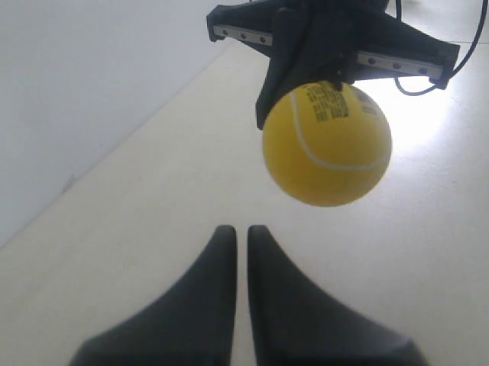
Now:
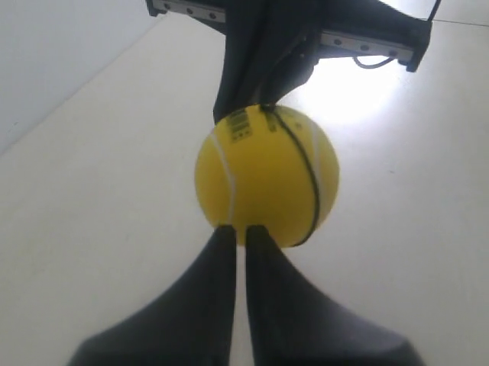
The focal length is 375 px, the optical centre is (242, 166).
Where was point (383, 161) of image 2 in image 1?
[444, 172]
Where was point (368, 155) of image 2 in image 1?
[428, 168]
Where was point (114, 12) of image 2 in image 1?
[181, 50]
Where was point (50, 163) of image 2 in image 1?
[130, 178]
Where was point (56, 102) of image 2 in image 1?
[132, 128]
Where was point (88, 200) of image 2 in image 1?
[165, 207]
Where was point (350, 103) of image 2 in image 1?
[405, 121]
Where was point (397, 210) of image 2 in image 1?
[463, 216]
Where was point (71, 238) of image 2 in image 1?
[153, 239]
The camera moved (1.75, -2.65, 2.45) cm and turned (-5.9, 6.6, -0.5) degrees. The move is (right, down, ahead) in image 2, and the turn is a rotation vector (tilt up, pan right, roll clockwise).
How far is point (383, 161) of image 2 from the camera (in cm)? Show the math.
Match in image 1: (444, 172)
Lens distortion: small
Without the rotation = (444, 172) rotated by (5.9, -6.6, 0.5) degrees = (392, 135)
Disparity in y = 135 − 161 = -26 px
Pixels from centre = 135 − 166 = -31 px
Depth = (focal length × move down − pixels from centre × move ahead) ÷ disparity = (375 × (-2.65) − (-31) × 2.45) ÷ (-26) = (-993.75 − (-75.95)) ÷ (-26) = -917.8 ÷ (-26) = 35.3 cm
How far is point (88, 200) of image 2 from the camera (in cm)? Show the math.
Match in image 1: (165, 207)
Lens distortion: small
Without the rotation = (165, 207) rotated by (5.9, -6.6, 0.5) degrees = (119, 168)
Disparity in y = 168 − 200 = -32 px
Pixels from centre = 168 − 166 = 2 px
Depth = (focal length × move down − pixels from centre × move ahead) ÷ disparity = (375 × (-2.65) − 2 × 2.45) ÷ (-32) = (-993.75 − 4.9) ÷ (-32) = -998.65 ÷ (-32) = 31.2 cm
